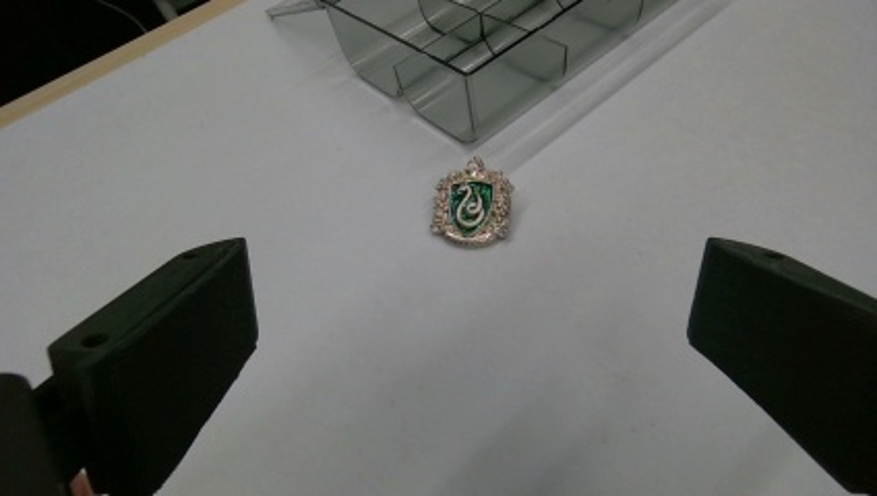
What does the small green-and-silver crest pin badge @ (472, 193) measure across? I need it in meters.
0.032 meters.

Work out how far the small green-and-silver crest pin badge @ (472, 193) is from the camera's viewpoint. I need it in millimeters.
191 millimeters.

